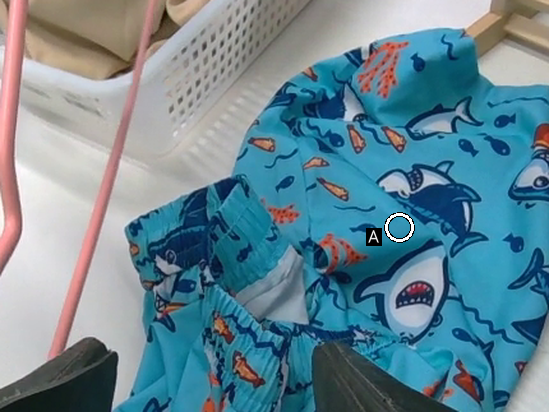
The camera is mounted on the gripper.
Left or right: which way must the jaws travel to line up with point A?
Right.
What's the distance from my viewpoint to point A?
33.2 cm.
